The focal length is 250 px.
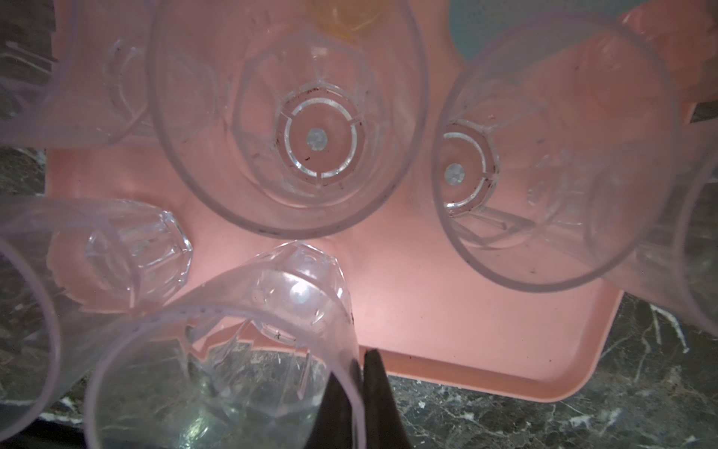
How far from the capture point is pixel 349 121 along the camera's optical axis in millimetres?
161

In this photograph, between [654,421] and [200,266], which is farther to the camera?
[654,421]

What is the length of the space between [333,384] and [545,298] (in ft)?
0.60

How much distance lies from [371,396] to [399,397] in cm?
15.5

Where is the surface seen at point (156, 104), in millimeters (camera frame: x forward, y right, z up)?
(73, -59, 32)

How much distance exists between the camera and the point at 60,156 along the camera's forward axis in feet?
0.50

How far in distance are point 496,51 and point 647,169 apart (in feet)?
0.23

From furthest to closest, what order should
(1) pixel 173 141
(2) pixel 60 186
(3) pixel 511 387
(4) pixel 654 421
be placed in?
(4) pixel 654 421 > (3) pixel 511 387 > (2) pixel 60 186 > (1) pixel 173 141

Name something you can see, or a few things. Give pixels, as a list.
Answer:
- clear tumbler (233,350)

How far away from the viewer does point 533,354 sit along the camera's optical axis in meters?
0.19

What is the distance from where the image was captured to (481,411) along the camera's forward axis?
0.20 meters

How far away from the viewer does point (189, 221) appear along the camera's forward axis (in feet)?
0.55

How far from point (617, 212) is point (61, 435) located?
14.67 inches

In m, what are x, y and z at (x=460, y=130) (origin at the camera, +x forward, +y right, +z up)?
(0.166, 0.067, 0.057)

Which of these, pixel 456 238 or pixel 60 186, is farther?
pixel 60 186

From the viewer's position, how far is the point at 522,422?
206 millimetres

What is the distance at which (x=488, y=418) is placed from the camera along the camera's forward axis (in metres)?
0.20

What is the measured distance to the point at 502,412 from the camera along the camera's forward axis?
204 mm
